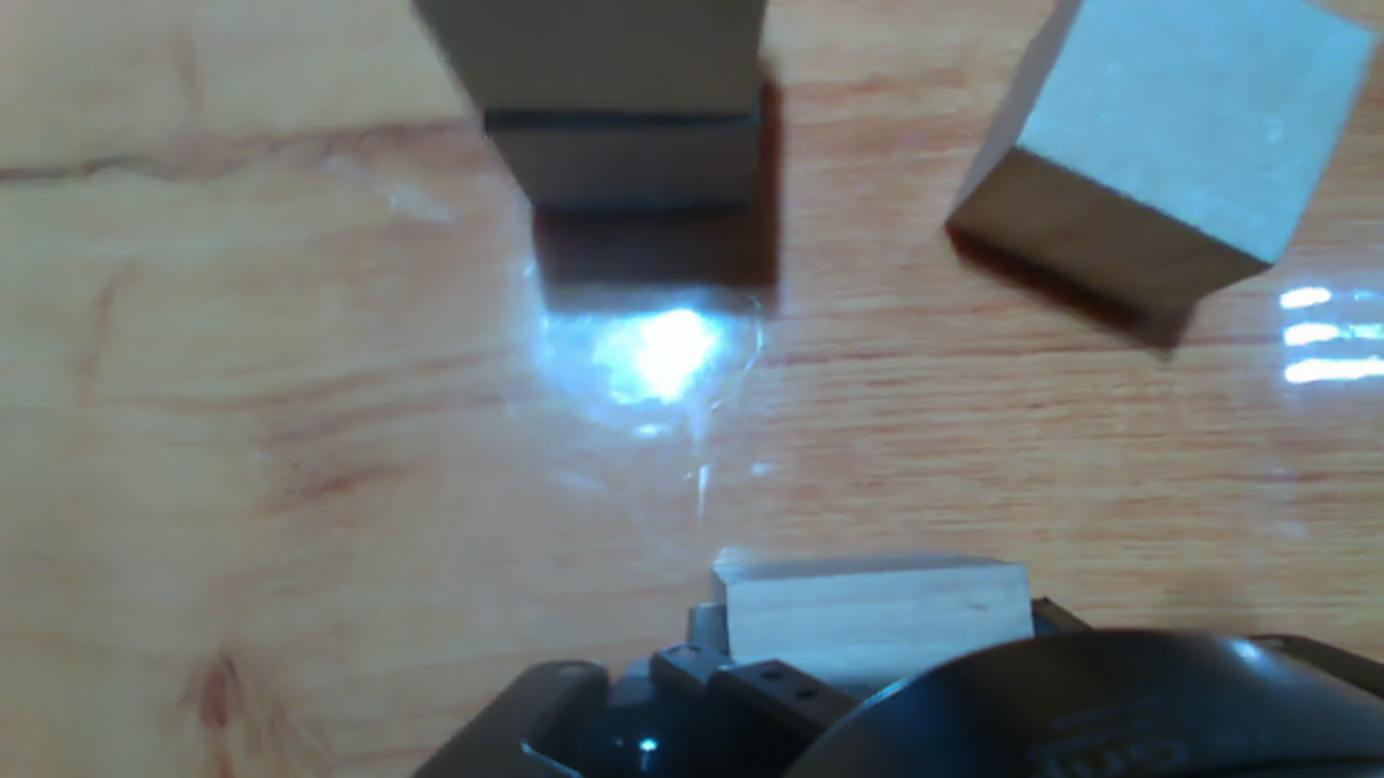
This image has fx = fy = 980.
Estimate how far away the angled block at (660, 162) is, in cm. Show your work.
Physical size: about 5.8 cm
Edges: (504, 162), (757, 162)
Size in the image = 757 - 504 = 253 px
Distance = focal length * physical size / size in the image = 980 * 5.8 / 253 = 22.5 cm
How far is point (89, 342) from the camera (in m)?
0.257
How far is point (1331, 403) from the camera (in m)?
0.259
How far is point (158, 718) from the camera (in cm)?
24.9
